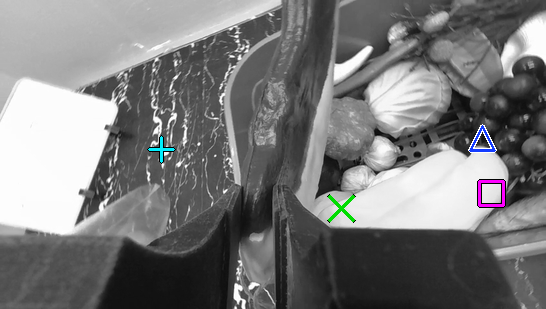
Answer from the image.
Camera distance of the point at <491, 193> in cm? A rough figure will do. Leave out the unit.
21
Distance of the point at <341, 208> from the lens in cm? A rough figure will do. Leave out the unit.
27
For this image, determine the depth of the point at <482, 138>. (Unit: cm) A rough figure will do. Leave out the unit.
27
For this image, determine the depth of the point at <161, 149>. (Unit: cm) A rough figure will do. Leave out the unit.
57
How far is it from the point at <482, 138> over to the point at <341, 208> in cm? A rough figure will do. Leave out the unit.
15
